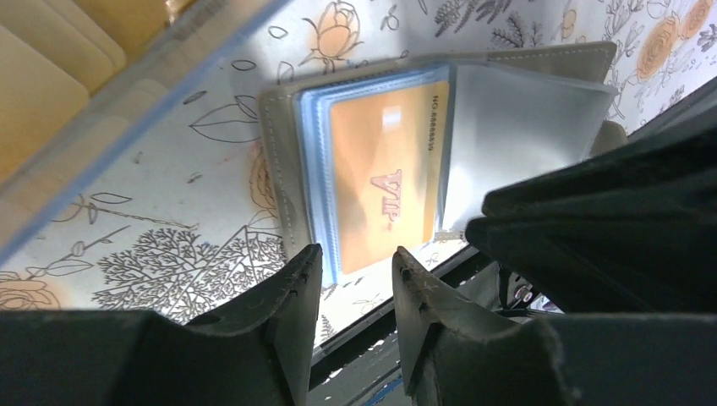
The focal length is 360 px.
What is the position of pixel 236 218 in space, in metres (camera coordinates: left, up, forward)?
(0.049, -0.005, 0.144)

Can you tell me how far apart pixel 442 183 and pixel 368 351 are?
0.127 metres

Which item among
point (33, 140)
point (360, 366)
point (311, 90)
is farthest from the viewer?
point (360, 366)

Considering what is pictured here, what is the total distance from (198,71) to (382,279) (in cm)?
14.4

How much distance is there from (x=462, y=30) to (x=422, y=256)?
0.405 feet

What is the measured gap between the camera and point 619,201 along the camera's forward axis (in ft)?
0.345

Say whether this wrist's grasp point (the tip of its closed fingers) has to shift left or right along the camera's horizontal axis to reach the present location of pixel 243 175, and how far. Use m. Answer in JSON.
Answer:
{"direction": "left", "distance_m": 0.042}

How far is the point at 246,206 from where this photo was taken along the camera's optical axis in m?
0.144

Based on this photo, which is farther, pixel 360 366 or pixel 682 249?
pixel 360 366

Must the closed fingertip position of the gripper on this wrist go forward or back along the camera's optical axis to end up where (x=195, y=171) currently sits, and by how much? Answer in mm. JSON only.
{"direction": "back", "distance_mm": 22}

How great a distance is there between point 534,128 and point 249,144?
0.120 meters

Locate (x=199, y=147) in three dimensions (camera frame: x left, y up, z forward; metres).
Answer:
(0.055, 0.020, 0.124)

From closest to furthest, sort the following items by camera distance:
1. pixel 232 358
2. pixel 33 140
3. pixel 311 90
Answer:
pixel 232 358, pixel 33 140, pixel 311 90

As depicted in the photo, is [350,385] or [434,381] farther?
[350,385]

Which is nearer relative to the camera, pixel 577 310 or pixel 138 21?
pixel 138 21

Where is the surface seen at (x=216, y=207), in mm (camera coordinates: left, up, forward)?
(54, 0, 138)

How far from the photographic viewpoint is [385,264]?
8.06 inches

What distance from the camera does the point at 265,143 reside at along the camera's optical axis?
13.5 cm

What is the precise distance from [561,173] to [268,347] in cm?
12.2

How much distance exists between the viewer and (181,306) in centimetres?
15.1

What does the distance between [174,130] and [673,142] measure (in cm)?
15.6

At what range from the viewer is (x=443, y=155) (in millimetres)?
170

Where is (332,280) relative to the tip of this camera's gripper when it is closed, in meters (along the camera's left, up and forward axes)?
(0.011, -0.017, 0.029)

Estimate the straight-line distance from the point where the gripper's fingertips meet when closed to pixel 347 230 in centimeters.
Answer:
1.7

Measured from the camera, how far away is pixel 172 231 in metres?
0.133

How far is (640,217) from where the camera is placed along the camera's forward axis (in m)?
0.099

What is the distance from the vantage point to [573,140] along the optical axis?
0.158 meters
